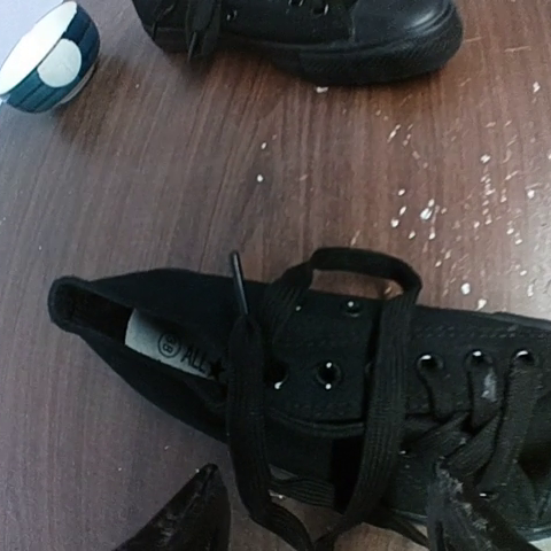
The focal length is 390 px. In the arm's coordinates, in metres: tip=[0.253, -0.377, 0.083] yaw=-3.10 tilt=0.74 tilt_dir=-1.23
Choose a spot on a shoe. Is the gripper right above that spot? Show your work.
Shoe: at (501, 429)
Going straight down, the gripper lands at: (345, 472)
Error right in the picture ≈ 0.050 m
Error up in the picture ≈ 0.013 m
Picture right, in the arm's axes = (cos(yaw), sin(yaw)) = (cos(-3.10), sin(-3.10)) = (-0.999, -0.042)
Picture up, in the arm's axes = (-sin(yaw), cos(yaw)) = (0.042, -0.999)
Move = error right * picture right + error up * picture up = 0.050 * (-0.999, -0.042) + 0.013 * (0.042, -0.999) = (-0.049, -0.015) m
Goal = tip + move = (0.253, -0.377) + (-0.049, -0.015) = (0.204, -0.392) m
Length of the move = sqrt((-0.049)^2 + (-0.015)^2) = 0.051 m
Lined up (within 0.02 m)? 0.051 >= 0.02, so no
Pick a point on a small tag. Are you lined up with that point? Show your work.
Small tag: at (150, 338)
Going straight down, the gripper lands at: (345, 472)
Error right in the picture ≈ -0.073 m
Error up in the picture ≈ 0.044 m
Picture right, in the arm's axes = (cos(yaw), sin(yaw)) = (cos(-3.10), sin(-3.10)) = (-0.999, -0.042)
Picture up, in the arm's axes = (-sin(yaw), cos(yaw)) = (0.042, -0.999)
Move = error right * picture right + error up * picture up = -0.073 * (-0.999, -0.042) + 0.044 * (0.042, -0.999) = (0.075, -0.041) m
Goal = tip + move = (0.253, -0.377) + (0.075, -0.041) = (0.328, -0.418) m
Length of the move = sqrt(0.075^2 + (-0.041)^2) = 0.085 m
Lined up (within 0.02 m)? 0.085 >= 0.02, so no
